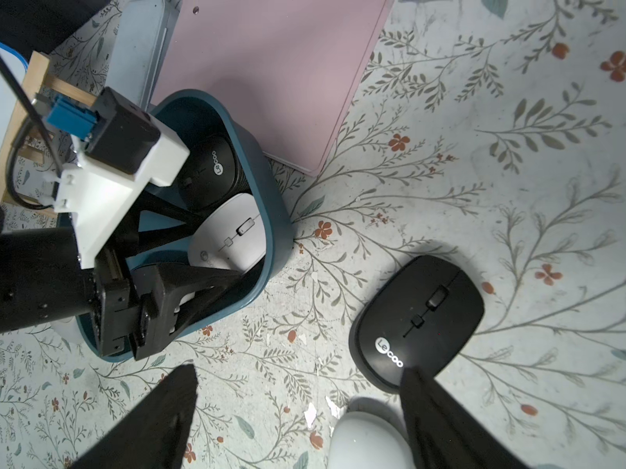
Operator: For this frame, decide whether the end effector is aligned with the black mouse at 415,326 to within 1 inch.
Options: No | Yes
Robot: No
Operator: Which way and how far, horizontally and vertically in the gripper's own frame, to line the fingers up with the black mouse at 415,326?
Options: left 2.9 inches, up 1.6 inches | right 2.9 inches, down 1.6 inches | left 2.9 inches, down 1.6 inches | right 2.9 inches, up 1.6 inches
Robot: right 2.9 inches, down 1.6 inches
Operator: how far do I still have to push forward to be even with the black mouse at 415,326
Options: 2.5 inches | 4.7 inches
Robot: 2.5 inches
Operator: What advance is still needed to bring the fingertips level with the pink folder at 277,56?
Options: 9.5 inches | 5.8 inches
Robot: 9.5 inches
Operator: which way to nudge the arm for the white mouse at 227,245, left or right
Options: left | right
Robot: left
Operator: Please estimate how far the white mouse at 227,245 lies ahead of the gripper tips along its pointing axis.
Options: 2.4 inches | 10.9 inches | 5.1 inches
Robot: 5.1 inches
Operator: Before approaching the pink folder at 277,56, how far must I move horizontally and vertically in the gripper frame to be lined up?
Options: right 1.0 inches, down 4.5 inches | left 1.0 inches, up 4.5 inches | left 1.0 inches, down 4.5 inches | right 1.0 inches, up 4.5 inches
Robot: left 1.0 inches, up 4.5 inches
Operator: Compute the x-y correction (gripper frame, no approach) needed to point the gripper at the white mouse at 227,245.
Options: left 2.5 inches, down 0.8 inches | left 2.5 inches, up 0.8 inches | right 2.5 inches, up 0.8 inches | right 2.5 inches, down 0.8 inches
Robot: left 2.5 inches, down 0.8 inches
